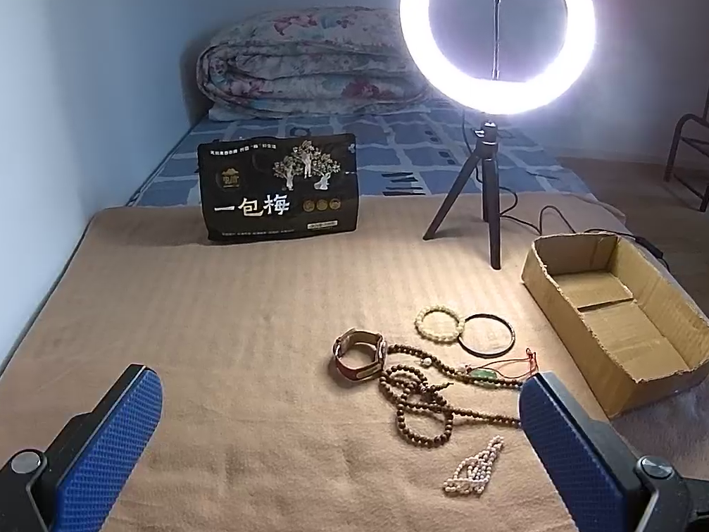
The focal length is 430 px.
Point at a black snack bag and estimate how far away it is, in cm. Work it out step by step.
Position in the image: (262, 186)
Edge pixels: (200, 193), (357, 181)
Size in pixels = sqrt((357 - 200)^2 + (193 - 181)^2) = 157 px
True size: about 23.6 cm
Depth = focal length * true size / size in pixels = 430 * 23.6 / 157 = 64.6 cm
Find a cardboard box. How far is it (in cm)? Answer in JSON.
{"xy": [637, 339], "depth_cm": 44.3}
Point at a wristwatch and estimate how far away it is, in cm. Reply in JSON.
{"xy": [355, 339], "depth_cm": 47.4}
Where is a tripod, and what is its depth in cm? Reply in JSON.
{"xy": [484, 154], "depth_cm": 57.9}
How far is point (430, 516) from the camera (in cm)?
30.2
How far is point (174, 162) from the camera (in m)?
1.01
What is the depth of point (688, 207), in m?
1.46
